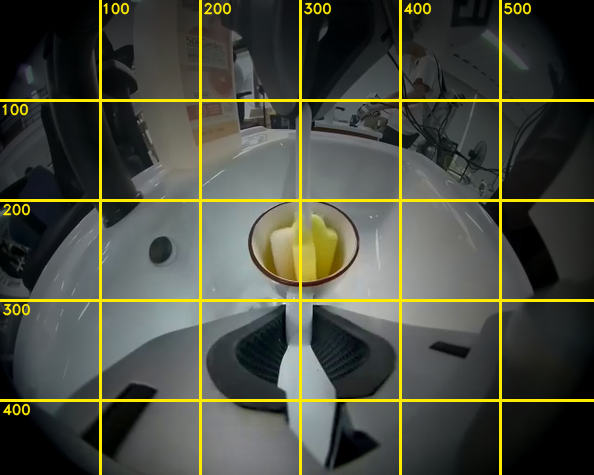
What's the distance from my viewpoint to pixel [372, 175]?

I'd estimate 0.225 m.

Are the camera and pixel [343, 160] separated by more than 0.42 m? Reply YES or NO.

NO

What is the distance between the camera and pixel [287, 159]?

0.231 m from the camera.

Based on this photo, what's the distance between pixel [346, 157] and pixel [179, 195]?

Just about 0.256 m.

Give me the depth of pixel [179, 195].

I'd say 0.110 m.

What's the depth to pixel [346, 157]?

Roughly 0.224 m.

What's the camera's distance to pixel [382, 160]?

The depth is 0.208 m.

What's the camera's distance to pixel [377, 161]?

Maybe 0.213 m.

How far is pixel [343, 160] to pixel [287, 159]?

The distance is about 0.102 m.

